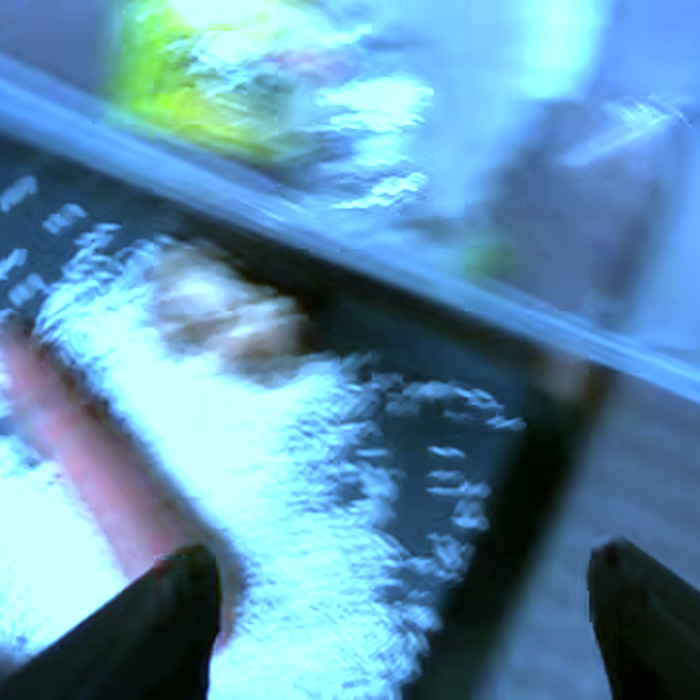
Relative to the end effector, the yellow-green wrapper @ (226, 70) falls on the left.
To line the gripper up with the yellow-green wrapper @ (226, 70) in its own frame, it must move 0.064 m up.
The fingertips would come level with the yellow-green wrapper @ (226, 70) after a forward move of 0.165 m.
